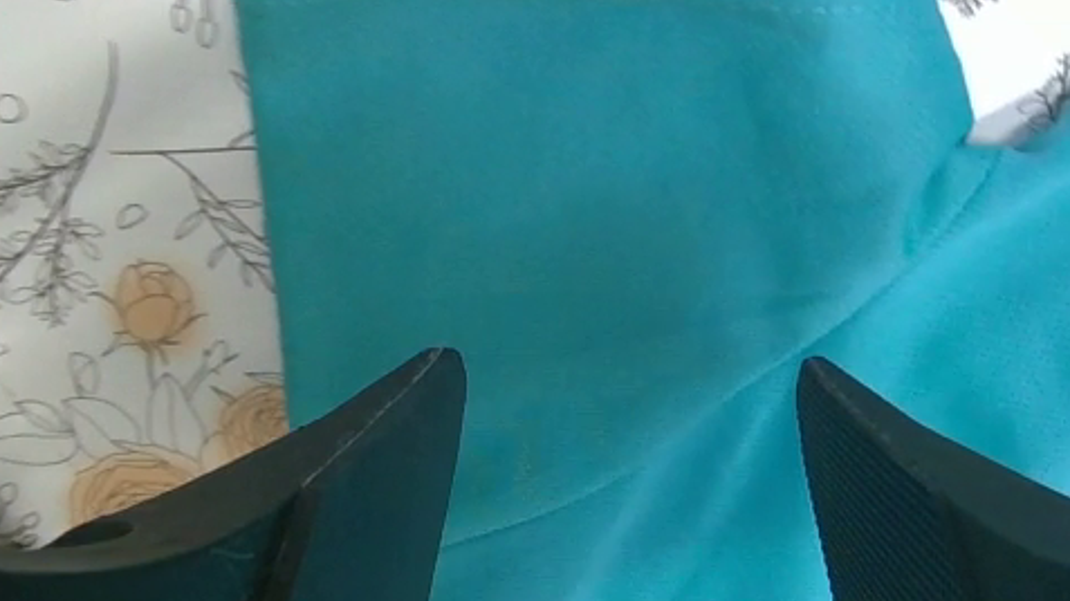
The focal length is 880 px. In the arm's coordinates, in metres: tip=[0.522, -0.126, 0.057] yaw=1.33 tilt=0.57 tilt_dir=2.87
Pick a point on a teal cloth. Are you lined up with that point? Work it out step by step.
Teal cloth: at (644, 169)
Where the gripper would land: (621, 306)
Gap right in the image ≈ 0.004 m
Gap up in the image ≈ 0.029 m
Image right, in the arm's axes = (cos(yaw), sin(yaw)) = (cos(1.33), sin(1.33)) = (0.238, 0.971)
Image up, in the arm's axes = (-sin(yaw), cos(yaw)) = (-0.971, 0.238)
Move = gap right × image right + gap up × image up = 0.004 × (0.238, 0.971) + 0.029 × (-0.971, 0.238) = (-0.027, 0.011) m
Target = tip + move = (0.522, -0.126) + (-0.027, 0.011) = (0.495, -0.115) m
Length of the move = √((-0.027)² + 0.011²) = 0.029 m
Lined up (within 0.02 m)? 0.029 ≥ 0.02, so no
